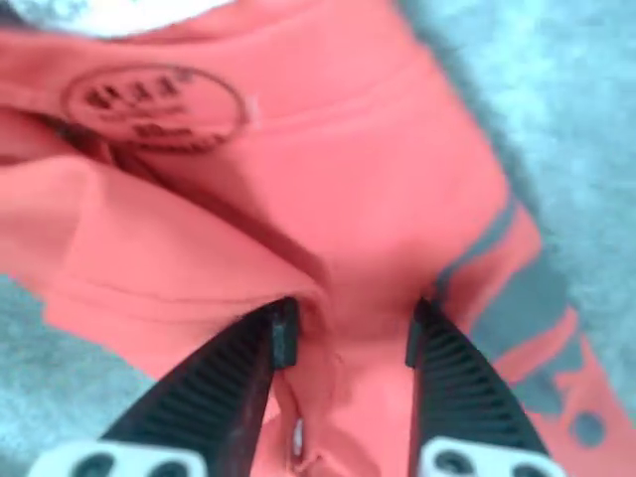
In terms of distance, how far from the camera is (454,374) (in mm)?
98

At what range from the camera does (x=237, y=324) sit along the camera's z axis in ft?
0.373

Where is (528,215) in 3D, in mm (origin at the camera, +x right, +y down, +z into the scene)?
(49, -6, 110)

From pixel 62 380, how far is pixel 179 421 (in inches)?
4.23

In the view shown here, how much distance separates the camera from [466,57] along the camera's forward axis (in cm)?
9.2

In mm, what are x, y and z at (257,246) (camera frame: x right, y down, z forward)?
(-18, 2, 117)

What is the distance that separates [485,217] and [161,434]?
8.1cm

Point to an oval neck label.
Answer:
(155, 105)

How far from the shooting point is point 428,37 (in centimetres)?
9.1

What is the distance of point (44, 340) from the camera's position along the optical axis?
0.497ft

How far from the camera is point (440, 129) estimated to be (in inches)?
3.77

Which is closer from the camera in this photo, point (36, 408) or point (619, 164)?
point (619, 164)

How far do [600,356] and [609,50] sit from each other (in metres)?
0.089

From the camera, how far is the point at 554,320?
120 millimetres

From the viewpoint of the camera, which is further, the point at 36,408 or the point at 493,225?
the point at 36,408

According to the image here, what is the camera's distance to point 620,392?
0.469ft

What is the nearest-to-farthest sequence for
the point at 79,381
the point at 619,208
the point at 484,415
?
the point at 484,415 < the point at 619,208 < the point at 79,381

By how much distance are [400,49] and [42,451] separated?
21.5 cm
